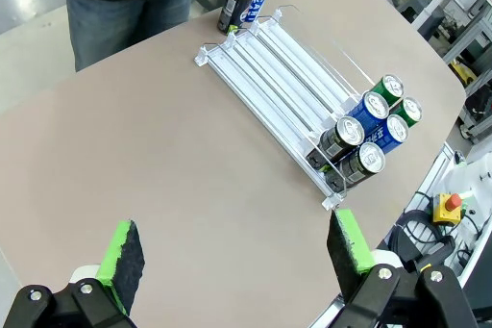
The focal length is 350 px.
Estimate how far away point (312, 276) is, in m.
0.53
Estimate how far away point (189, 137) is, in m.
0.60
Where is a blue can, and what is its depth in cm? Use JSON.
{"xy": [391, 134], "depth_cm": 52.2}
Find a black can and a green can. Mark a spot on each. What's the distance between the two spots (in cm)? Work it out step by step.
Black can: pixel (234, 11), depth ≈ 66.6 cm
Green can: pixel (388, 88), depth ≈ 56.9 cm
Offset in the image plane ≈ 31.6 cm
Depth offset = 66.6 − 56.9 = 9.7 cm
Total distance = √(offset in the image plane² + depth offset²) = √(31.6² + 9.7²) = 33.1 cm
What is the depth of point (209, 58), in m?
0.67
